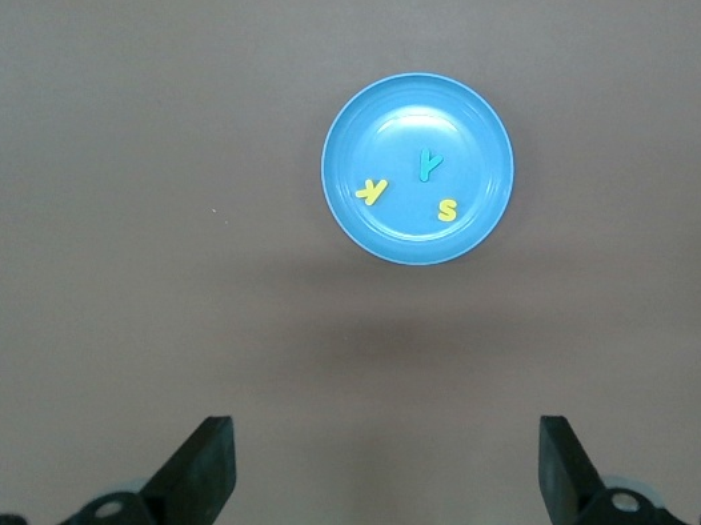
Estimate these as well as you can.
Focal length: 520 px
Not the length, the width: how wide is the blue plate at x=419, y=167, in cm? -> 19.7
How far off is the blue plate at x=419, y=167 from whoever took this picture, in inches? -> 21.7
